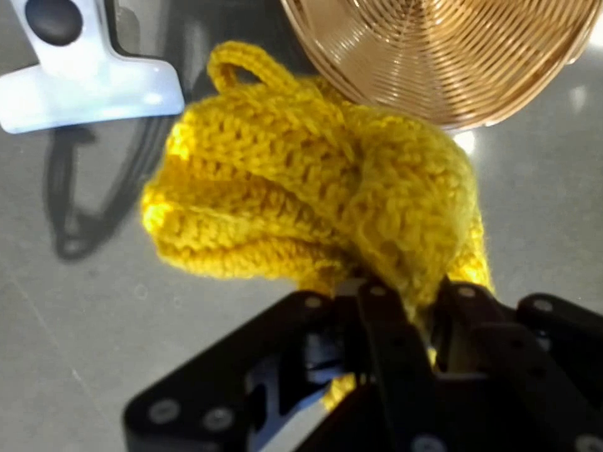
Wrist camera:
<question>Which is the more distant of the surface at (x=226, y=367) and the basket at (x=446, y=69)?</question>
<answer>basket at (x=446, y=69)</answer>
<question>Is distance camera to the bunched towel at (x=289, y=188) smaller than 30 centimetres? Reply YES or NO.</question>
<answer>YES.</answer>
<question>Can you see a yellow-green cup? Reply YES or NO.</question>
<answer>NO.</answer>
